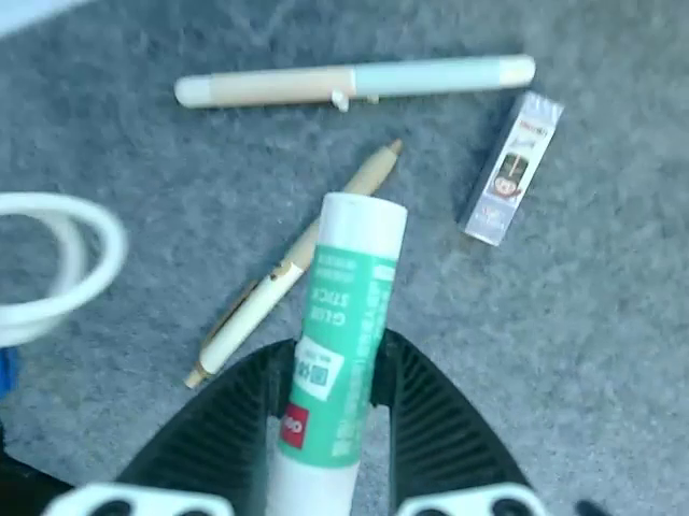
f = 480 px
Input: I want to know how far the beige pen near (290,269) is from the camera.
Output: Its depth is about 8.1in.
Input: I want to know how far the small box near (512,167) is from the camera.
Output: Its depth is about 7.7in.
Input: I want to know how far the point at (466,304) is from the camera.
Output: Its depth is about 8.7in.
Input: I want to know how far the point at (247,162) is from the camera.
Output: Its depth is about 8.2in.
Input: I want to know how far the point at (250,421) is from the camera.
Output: Its depth is about 3.8in.
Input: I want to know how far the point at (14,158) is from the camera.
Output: Its depth is about 8.1in.
